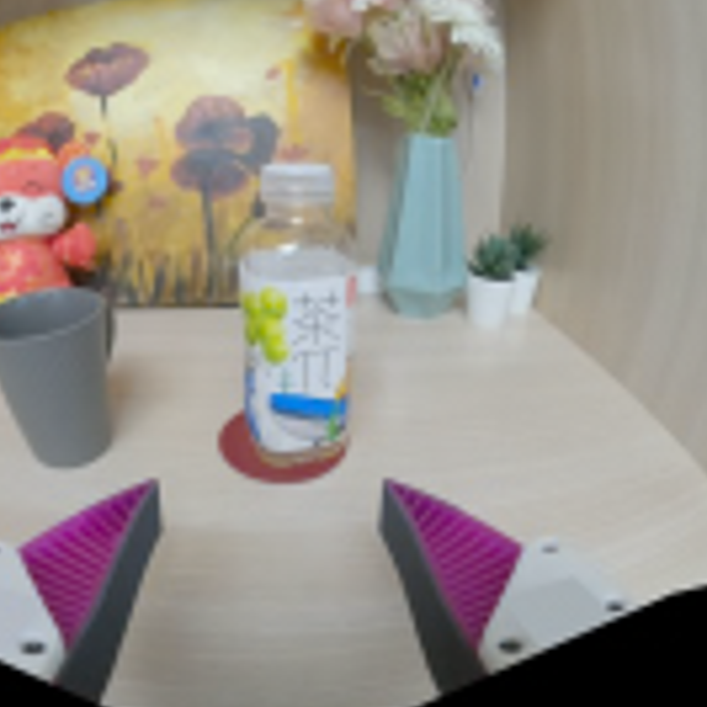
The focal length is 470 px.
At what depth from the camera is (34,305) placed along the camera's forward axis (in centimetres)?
26.5

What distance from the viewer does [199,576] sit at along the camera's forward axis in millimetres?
210

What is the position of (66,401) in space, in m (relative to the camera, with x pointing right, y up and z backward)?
(-0.166, -0.032, -0.236)

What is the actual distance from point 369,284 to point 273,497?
0.372 m

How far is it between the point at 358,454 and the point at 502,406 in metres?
0.139

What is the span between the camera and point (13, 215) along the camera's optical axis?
34.7 cm

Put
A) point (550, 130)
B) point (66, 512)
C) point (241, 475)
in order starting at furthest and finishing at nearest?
1. point (550, 130)
2. point (241, 475)
3. point (66, 512)

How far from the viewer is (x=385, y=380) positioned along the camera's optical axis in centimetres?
40.7

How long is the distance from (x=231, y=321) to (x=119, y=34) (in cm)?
38.2

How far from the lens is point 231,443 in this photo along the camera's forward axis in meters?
0.308

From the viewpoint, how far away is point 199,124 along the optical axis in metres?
0.456

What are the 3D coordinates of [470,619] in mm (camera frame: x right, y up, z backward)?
(28, -58, -87)

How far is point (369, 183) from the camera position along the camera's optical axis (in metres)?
0.594

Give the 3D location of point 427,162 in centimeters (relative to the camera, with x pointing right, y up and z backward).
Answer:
(8.4, 19.5, -45.2)

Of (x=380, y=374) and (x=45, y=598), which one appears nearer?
(x=45, y=598)

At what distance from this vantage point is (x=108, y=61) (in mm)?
413

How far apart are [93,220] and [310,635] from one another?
1.592ft

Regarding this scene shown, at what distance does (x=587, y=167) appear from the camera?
431 mm

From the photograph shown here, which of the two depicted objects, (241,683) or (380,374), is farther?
(380,374)

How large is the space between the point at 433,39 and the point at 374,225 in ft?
0.916

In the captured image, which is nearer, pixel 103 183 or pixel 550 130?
pixel 103 183

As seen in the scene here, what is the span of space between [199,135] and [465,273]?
0.340m

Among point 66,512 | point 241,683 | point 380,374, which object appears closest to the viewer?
point 241,683
